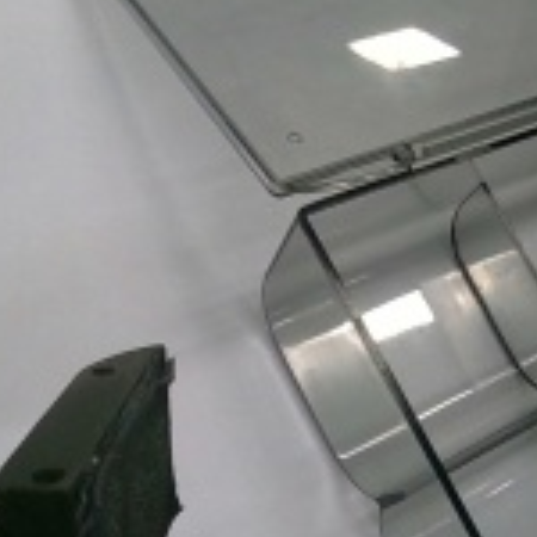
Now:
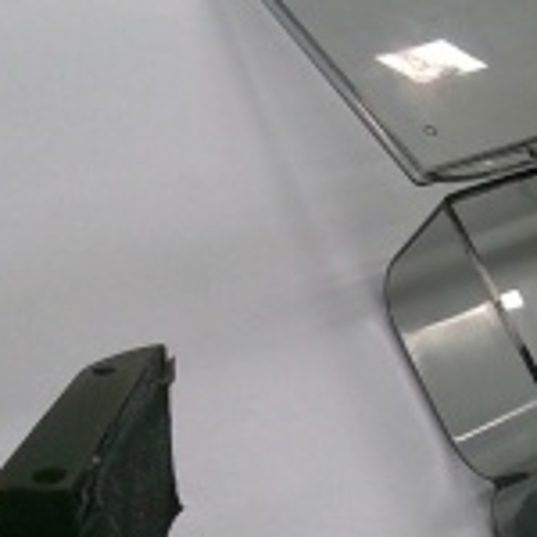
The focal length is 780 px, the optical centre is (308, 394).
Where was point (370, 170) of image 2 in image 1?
[252, 179]
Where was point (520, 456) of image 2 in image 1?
[403, 474]
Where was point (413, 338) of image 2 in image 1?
[294, 353]
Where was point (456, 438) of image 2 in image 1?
[341, 456]
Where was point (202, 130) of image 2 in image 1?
[69, 146]
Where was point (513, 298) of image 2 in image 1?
[406, 306]
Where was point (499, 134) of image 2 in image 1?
[366, 140]
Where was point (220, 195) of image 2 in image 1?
[89, 213]
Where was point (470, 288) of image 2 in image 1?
[331, 304]
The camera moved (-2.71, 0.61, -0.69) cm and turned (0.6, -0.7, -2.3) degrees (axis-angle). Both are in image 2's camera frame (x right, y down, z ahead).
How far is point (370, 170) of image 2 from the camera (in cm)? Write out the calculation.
Same point in image 1: (252, 179)
Lens distortion: small
Without the rotation = (252, 179) rotated by (-0.6, 0.7, 2.3) degrees = (270, 186)
Disparity in x = 270 - 370 = -100 px
Pixels from centre = 270 - 308 = -38 px
Depth = (focal length · move right - pixels from centre · move ahead) / disparity = (780 · (-2.71) - (-38) · (-0.69)) / (-100) = (-2113.8 - 26.22) / (-100) = -2140.02 / (-100) = 21.4 cm
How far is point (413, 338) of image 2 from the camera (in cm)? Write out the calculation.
Same point in image 1: (294, 353)
Lens distortion: small
Without the rotation = (294, 353) rotated by (-0.6, 0.7, 2.3) degrees = (305, 361)
Disparity in x = 305 - 413 = -108 px
Pixels from centre = 305 - 308 = -3 px
Depth = (focal length · move right - pixels from centre · move ahead) / disparity = (780 · (-2.71) - (-3) · (-0.69)) / (-108) = (-2113.8 - 2.07) / (-108) = -2115.87 / (-108) = 19.6 cm
